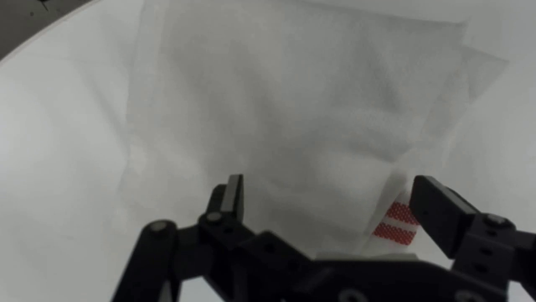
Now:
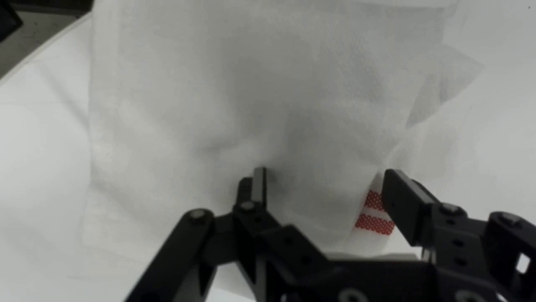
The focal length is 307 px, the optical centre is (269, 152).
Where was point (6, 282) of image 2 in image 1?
[2, 231]
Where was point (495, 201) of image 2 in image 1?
hidden
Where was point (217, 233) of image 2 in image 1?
on the gripper
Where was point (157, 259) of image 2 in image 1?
on the gripper
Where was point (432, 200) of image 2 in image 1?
on the gripper
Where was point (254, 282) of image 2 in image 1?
on the gripper
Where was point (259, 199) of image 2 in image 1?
on the gripper
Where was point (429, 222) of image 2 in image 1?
on the gripper
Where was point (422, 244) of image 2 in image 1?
on the gripper
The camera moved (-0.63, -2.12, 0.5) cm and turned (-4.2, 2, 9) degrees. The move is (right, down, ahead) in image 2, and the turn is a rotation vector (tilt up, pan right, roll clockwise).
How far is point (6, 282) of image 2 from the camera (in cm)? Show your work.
In image 1: (2, 231)
Lens distortion: small
Without the rotation = (2, 231) rotated by (4.2, -2, -9) degrees = (3, 251)
Disparity in y = 251 − 282 = -31 px
Pixels from centre = 251 − 152 = 99 px
Depth = (focal length × move down − pixels from centre × move ahead) ÷ disparity = (307 × (-2.12) − 99 × 0.5) ÷ (-31) = (-650.84 − 49.5) ÷ (-31) = -700.34 ÷ (-31) = 22.6 cm
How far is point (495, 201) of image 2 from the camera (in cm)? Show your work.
In image 1: hidden, so can't triangulate
Depth by eye ≈ 19.5 cm
